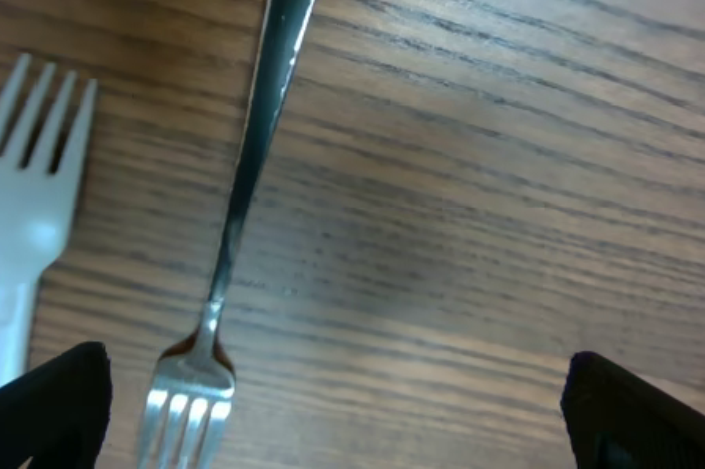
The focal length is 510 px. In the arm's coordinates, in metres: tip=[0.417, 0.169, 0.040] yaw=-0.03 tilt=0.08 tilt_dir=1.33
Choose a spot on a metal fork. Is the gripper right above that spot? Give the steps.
Metal fork: pixel (247, 186)
Spot straight below the gripper: (334, 246)
Error right in the picture ~ -0.023 m
Error up in the picture ~ 0.017 m
Picture right, in the arm's axes = (cos(yaw), sin(yaw)) = (cos(-0.03), sin(-0.03)) = (1.000, -0.030)
Picture up, in the arm's axes = (-sin(yaw), cos(yaw)) = (0.030, 1.000)
Move = error right * picture right + error up * picture up = -0.023 * (1.000, -0.030) + 0.017 * (0.030, 1.000) = (-0.022, 0.018) m
New position = tip + move = (0.417, 0.169) + (-0.022, 0.018) = (0.395, 0.187) m
Distance to move = sqrt((-0.022)**2 + 0.018**2) = 0.028 m
Lined up (within 0.02 m)? 0.028 >= 0.02, so no
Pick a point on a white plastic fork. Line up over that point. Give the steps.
White plastic fork: pixel (21, 224)
Spot straight below the gripper: (334, 246)
Error right in the picture ~ -0.076 m
Error up in the picture ~ 0.012 m
Picture right, in the arm's axes = (cos(yaw), sin(yaw)) = (cos(-0.03), sin(-0.03)) = (1.000, -0.030)
Picture up, in the arm's axes = (-sin(yaw), cos(yaw)) = (0.030, 1.000)
Move = error right * picture right + error up * picture up = -0.076 * (1.000, -0.030) + 0.012 * (0.030, 1.000) = (-0.076, 0.014) m
New position = tip + move = (0.417, 0.169) + (-0.076, 0.014) = (0.341, 0.183) m
Distance to move = sqrt((-0.076)**2 + 0.014**2) = 0.077 m
Lined up to begin with (within 0.02 m)? 0.077 >= 0.02, so no
